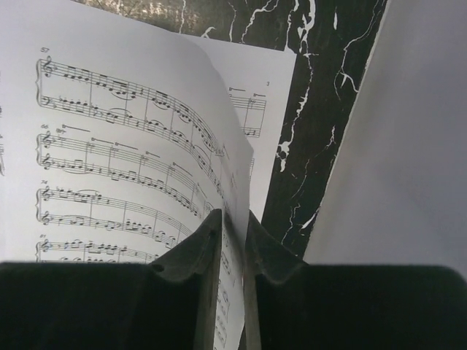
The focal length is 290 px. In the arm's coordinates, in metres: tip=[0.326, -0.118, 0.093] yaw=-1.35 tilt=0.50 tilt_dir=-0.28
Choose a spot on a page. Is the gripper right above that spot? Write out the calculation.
Page: at (127, 145)
Where the gripper would land: (205, 162)
Gap right in the image ~ -0.055 m
Gap up in the image ~ 0.017 m
Image right, in the arm's axes = (cos(yaw), sin(yaw)) = (cos(-1.35), sin(-1.35)) = (0.219, -0.976)
Image up, in the arm's axes = (-sin(yaw), cos(yaw)) = (0.976, 0.219)
Move = gap right * image right + gap up * image up = -0.055 * (0.219, -0.976) + 0.017 * (0.976, 0.219) = (0.005, 0.057) m
Goal = tip + move = (0.326, -0.118) + (0.005, 0.057) = (0.331, -0.061) m
Distance to move = sqrt(0.005**2 + 0.057**2) = 0.057 m
Lined up (within 0.02 m)? 0.057 >= 0.02, so no
